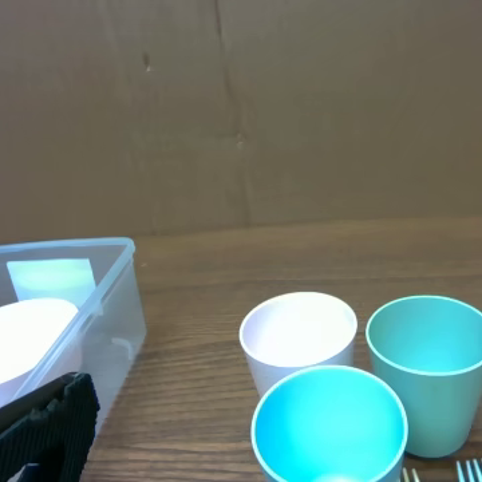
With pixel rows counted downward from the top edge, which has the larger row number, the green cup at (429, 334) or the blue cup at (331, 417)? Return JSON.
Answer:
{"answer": "the blue cup"}
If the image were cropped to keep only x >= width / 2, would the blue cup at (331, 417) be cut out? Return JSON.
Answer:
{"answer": "no"}
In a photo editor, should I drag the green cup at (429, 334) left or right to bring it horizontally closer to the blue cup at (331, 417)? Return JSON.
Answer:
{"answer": "left"}
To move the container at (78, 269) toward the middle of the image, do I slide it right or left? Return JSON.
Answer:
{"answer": "right"}
